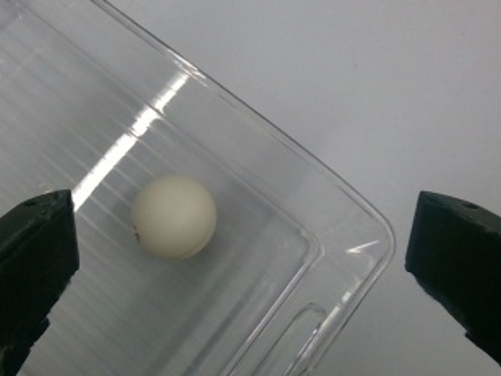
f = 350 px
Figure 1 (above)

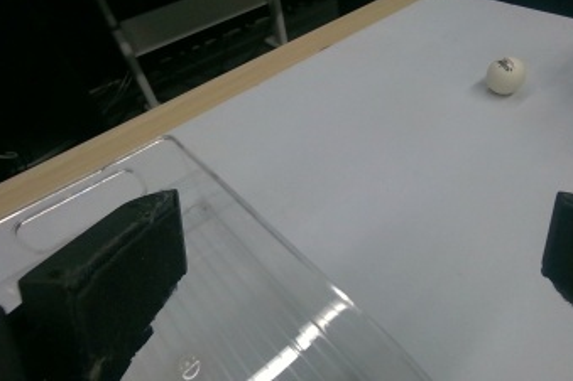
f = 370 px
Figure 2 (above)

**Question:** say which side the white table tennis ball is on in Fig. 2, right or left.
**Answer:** right

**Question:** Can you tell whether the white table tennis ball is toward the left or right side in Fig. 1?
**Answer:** left

